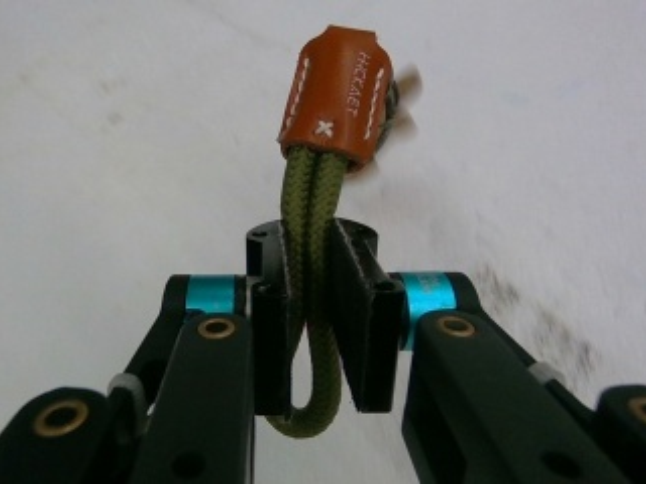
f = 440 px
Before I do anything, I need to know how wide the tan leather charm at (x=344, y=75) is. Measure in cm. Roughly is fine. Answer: Approximately 2 cm.
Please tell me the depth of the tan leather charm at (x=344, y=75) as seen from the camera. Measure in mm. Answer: 89 mm or so.
